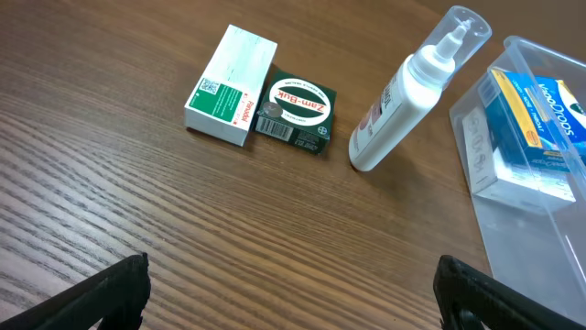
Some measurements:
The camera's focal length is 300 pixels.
Which way the white spray bottle located at 412,93 moves to reach the green Zam-Buk box located at 296,110, left or right in the image: left.
On the horizontal axis of the image, the gripper is positioned relative to the container located at 527,196 on the left.
the on-screen vertical direction for getting the container located at 527,196 to the green Zam-Buk box located at 296,110 is up
